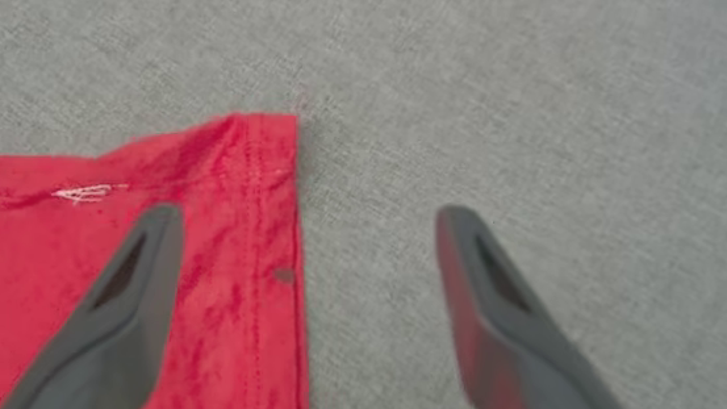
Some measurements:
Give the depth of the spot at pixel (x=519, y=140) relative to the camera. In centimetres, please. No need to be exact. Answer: About 25 cm.
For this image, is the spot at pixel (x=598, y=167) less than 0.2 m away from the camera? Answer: nope
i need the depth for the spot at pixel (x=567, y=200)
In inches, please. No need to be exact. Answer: Roughly 10 in.
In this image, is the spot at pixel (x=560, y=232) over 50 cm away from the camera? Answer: nope
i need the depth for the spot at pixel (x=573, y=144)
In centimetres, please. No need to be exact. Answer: Somewhere near 25 cm.
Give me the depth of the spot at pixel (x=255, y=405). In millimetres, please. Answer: 210 mm.
